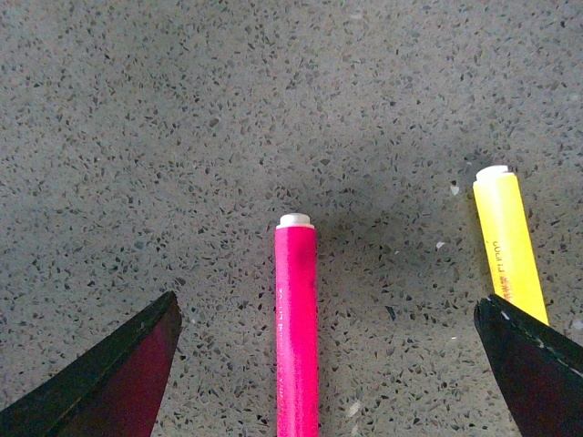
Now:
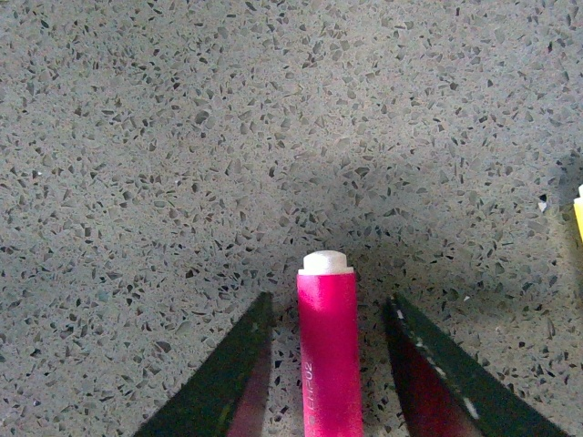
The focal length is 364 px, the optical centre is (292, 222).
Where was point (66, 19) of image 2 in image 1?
[122, 53]
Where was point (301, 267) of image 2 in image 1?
[278, 224]
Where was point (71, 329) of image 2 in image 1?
[116, 267]
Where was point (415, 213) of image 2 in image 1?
[362, 191]
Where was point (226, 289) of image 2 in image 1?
[226, 241]
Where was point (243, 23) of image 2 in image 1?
[245, 57]
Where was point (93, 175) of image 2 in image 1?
[136, 161]
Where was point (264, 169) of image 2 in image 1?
[256, 159]
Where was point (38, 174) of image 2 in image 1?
[98, 159]
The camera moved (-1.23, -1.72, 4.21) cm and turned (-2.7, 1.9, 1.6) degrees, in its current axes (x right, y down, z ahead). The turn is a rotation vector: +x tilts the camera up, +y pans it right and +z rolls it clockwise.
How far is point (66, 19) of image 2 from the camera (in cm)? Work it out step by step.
Match in image 1: (122, 53)
Lens distortion: small
Corrected for the turn = (122, 53) rotated by (2.7, -1.9, -1.6) degrees = (98, 34)
Disparity in x = 98 − 66 = 32 px
Pixels from centre = 98 − 292 = -194 px
Depth = (focal length × move right − pixels from centre × move ahead) / disparity = (364 × (-1.23) − (-194) × 4.21) / 32 = (-447.72 − (-816.74)) / 32 = 369.02 / 32 = 11.5 cm
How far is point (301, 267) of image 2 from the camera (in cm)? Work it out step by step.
Match in image 1: (278, 224)
Lens distortion: small
Corrected for the turn = (278, 224) rotated by (2.7, -1.9, -1.6) degrees = (266, 207)
Disparity in y = 207 − 267 = -60 px
Pixels from centre = 207 − 222 = -15 px
Depth = (focal length × move down − pixels from centre × move ahead) / disparity = (364 × (-1.72) − (-15) × 4.21) / (-60) = (-626.08 − (-63.15)) / (-60) = -562.93 / (-60) = 9.4 cm
